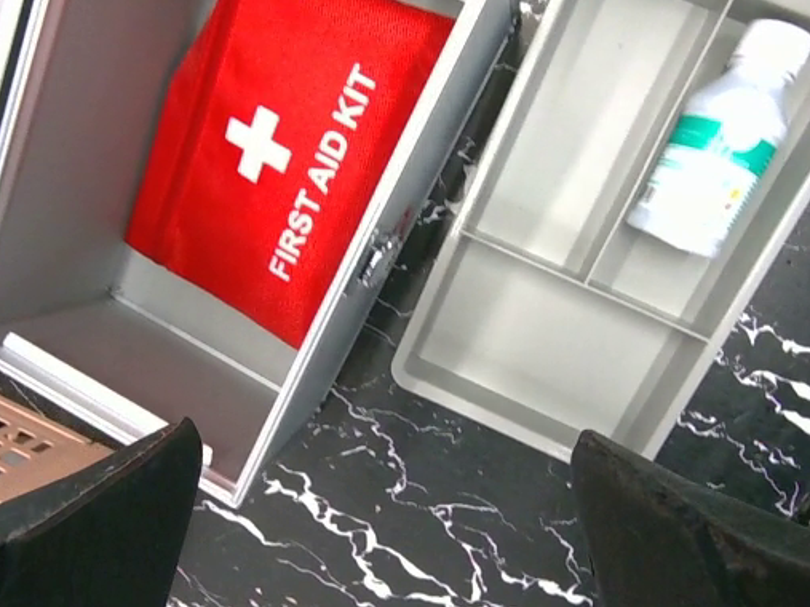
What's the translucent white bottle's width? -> About 1.7 inches.
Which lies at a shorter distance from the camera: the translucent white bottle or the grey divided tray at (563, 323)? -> The translucent white bottle.
